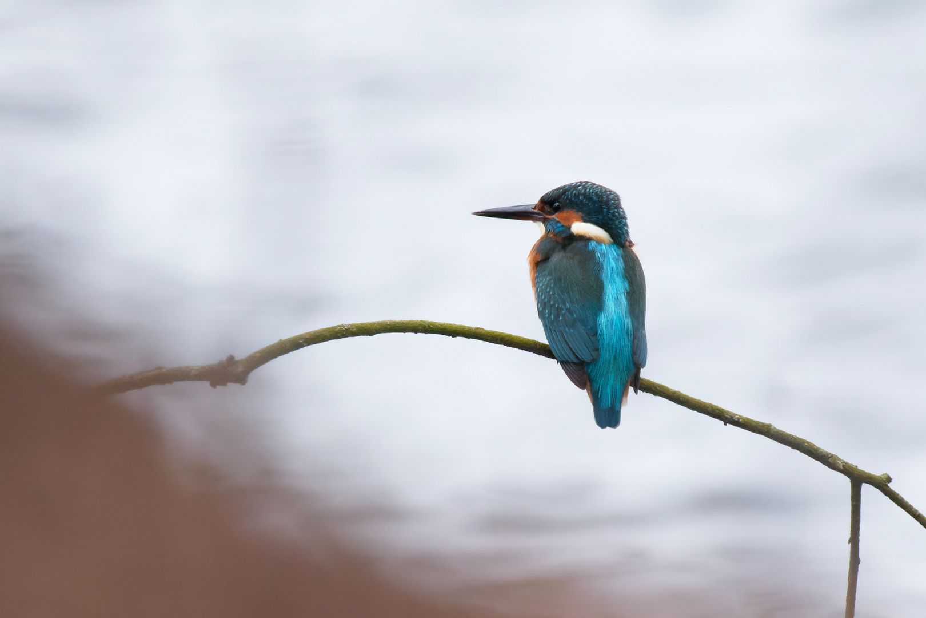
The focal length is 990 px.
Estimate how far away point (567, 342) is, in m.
0.475
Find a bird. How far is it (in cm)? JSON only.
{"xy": [587, 291], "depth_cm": 49.6}
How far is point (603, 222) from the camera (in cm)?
53.5
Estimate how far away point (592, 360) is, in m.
0.467
